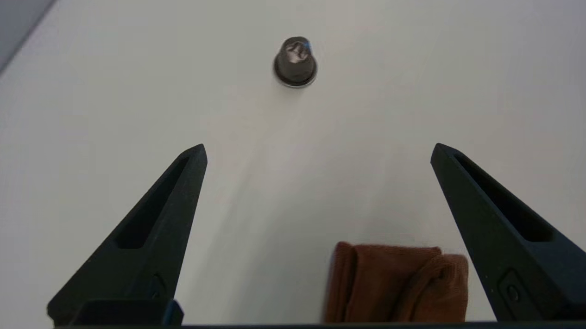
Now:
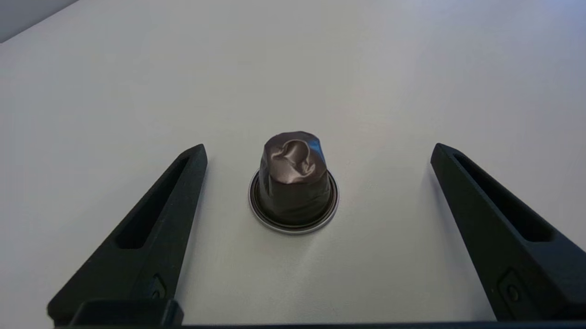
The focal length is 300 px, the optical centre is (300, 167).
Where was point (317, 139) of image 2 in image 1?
[308, 41]
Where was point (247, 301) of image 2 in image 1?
[275, 117]
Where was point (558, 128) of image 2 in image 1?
[445, 30]
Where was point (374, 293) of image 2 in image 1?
[331, 114]
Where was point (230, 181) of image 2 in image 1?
[260, 60]
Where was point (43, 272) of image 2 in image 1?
[177, 106]
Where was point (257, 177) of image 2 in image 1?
[275, 59]
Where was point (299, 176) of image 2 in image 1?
[299, 59]
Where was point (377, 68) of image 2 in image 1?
out of view
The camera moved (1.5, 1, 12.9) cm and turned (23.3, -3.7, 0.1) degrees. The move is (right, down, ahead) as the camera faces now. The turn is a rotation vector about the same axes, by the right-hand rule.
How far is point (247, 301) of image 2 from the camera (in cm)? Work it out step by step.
In image 1: (275, 117)
Lens distortion: small
Corrected for the turn = (275, 117) rotated by (-23.3, 3.7, -0.1) degrees = (294, 241)
Shift in y = 241 - 301 = -60 px
Pixels from centre = 241 - 167 = 74 px
Depth = (focal length * move down - pixels from centre * move ahead) / shift = (300 * 1 - 74 * 12.9) / (-60) = (300 - 954.6) / (-60) = -654.6 / (-60) = 10.9 cm
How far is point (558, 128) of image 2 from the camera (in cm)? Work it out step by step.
In image 1: (445, 30)
Lens distortion: small
Corrected for the turn = (445, 30) rotated by (-23.3, 3.7, -0.1) degrees = (455, 158)
Shift in x = 455 - 558 = -103 px
Pixels from centre = 455 - 300 = 155 px
Depth = (focal length * move right - pixels from centre * move ahead) / shift = (300 * 1.5 - 155 * 12.9) / (-103) = (450 - 1999.5) / (-103) = -1549.5 / (-103) = 15.0 cm
